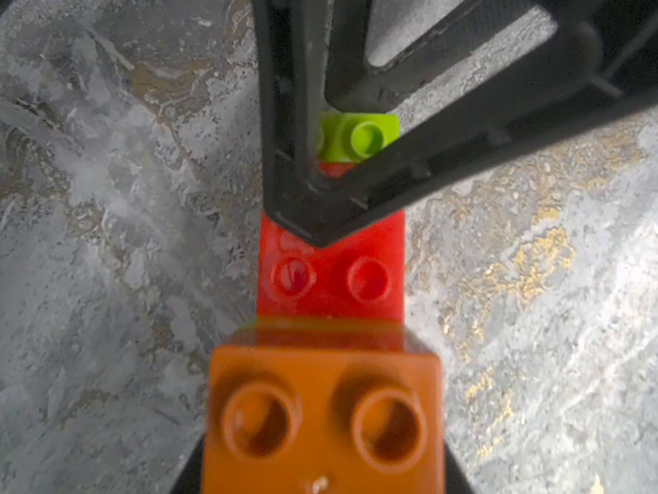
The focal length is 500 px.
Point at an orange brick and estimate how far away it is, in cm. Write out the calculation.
Location: (322, 491)
Opposite edges: (203, 476), (443, 480)
Size in pixels = sqrt((443 - 203)^2 + (480 - 476)^2) = 240 px
Physical size: about 3.1 cm
Distance from the camera = focal length * physical size / size in pixels = 500 * 3.1 / 240 = 6.5 cm
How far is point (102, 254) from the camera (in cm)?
16.0
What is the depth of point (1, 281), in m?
0.161
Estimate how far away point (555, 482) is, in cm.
14.5
